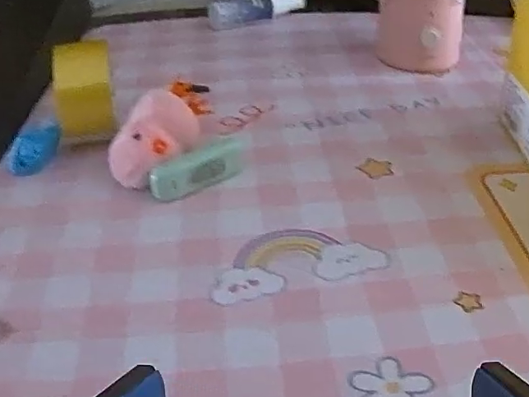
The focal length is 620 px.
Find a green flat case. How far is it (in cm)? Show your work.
Position in the image: (197, 169)
Opposite edges: (150, 194), (241, 148)
Apparent span = √((241 - 150)² + (194 - 148)²) = 102 px
Actual span ≈ 7.2 cm
Distance = focal length · actual span / apparent span = 620 · 7.2 / 102 = 43.8 cm
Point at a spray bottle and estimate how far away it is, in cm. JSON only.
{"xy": [255, 11], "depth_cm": 68.2}
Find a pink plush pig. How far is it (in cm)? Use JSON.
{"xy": [152, 136], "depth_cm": 40.3}
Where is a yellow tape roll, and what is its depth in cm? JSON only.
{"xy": [82, 87], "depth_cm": 41.6}
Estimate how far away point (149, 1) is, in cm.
77.2
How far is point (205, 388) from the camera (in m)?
0.288
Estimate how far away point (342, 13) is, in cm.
72.9
